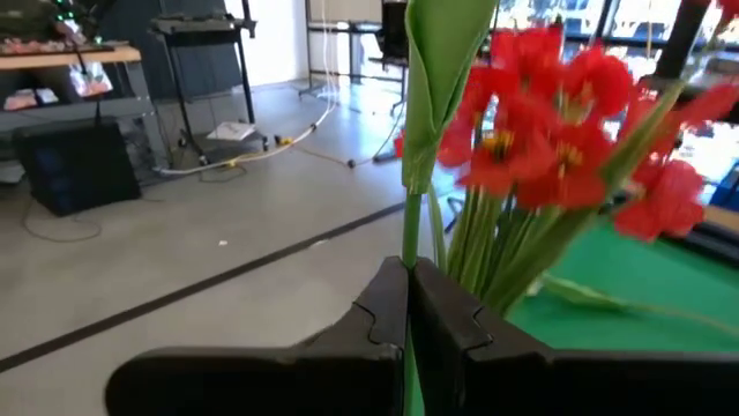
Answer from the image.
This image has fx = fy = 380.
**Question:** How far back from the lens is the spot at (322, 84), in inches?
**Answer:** 185.3 inches

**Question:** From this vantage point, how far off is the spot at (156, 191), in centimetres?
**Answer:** 268.7 centimetres

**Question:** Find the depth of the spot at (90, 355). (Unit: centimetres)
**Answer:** 146.8 centimetres

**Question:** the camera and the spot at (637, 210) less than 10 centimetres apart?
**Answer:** no

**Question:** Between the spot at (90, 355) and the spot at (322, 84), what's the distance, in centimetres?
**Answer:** 392.5 centimetres

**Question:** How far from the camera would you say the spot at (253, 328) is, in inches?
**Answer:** 62.0 inches

